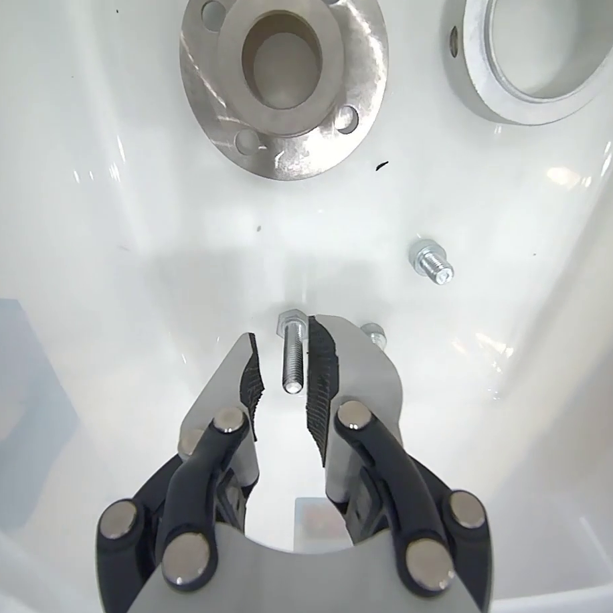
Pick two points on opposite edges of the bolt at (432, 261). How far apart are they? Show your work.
Actual span ≈ 1.3 cm
Opposite edges: (415, 271), (445, 254)
Span in pixels = sqrt((445 - 415)^2 + (271 - 254)^2) = 34 px
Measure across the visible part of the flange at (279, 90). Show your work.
Actual span ≈ 5.4 cm
Opposite edges: (185, 90), (384, 90)
Span in pixels = 384 - 185 = 199 px
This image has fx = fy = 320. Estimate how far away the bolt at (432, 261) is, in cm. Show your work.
Depth = focal length * actual span / span in pixels = 320 * 1.3 / 34 = 12.2 cm
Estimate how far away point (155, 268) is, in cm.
12.7
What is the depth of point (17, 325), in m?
0.14
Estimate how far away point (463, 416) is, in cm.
18.6
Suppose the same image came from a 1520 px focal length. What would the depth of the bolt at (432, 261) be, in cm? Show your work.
Depth = focal length * actual span / span in pixels = 1520 * 1.3 / 34 = 58.1 cm
